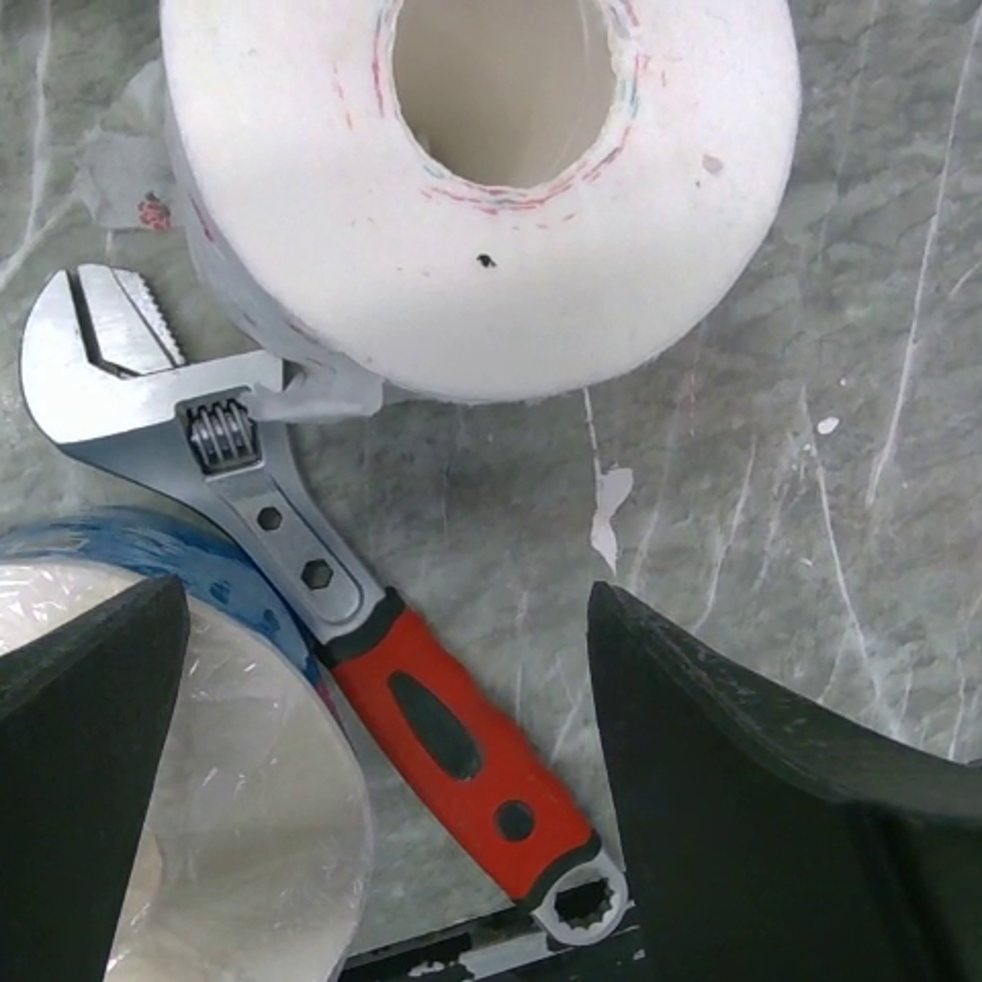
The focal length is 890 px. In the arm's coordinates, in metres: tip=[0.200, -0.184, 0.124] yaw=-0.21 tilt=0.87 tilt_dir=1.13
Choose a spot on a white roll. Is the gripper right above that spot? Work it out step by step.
White roll: pixel (483, 172)
Spot straight below the gripper: (302, 540)
Gap right in the image ≈ 0.016 m
Gap up in the image ≈ 0.072 m
Image right, in the arm's axes = (cos(yaw), sin(yaw)) = (cos(-0.21), sin(-0.21)) = (0.978, -0.208)
Image up, in the arm's axes = (-sin(yaw), cos(yaw)) = (0.208, 0.978)
Move = gap right * image right + gap up * image up = 0.016 * (0.978, -0.208) + 0.072 * (0.208, 0.978) = (0.031, 0.067) m
Target = tip + move = (0.200, -0.184) + (0.031, 0.067) = (0.231, -0.117) m
Length of the move = sqrt(0.031^2 + 0.067^2) = 0.074 m
Lined up (within 0.02 m)? 0.074 >= 0.02, so no
